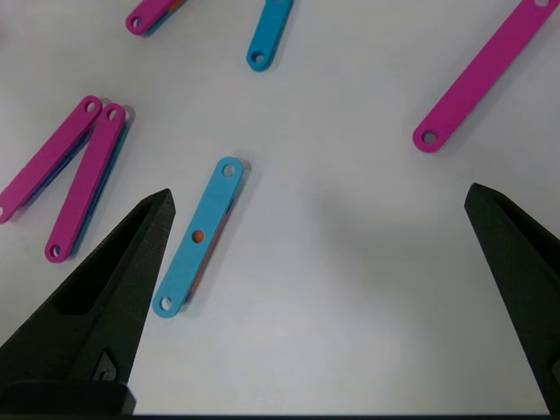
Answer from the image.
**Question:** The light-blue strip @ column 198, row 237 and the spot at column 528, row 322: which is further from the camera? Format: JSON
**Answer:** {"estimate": "light-blue strip @ column 198, row 237"}

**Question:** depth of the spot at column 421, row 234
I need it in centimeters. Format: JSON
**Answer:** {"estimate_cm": 24.0}

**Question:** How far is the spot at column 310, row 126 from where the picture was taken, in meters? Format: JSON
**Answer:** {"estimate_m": 0.268}

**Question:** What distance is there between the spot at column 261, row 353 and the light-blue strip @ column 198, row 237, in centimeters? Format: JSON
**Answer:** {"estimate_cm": 9.0}

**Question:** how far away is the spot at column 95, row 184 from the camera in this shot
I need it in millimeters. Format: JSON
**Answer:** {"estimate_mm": 288}

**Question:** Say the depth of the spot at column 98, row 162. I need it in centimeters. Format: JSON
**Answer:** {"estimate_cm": 29.0}

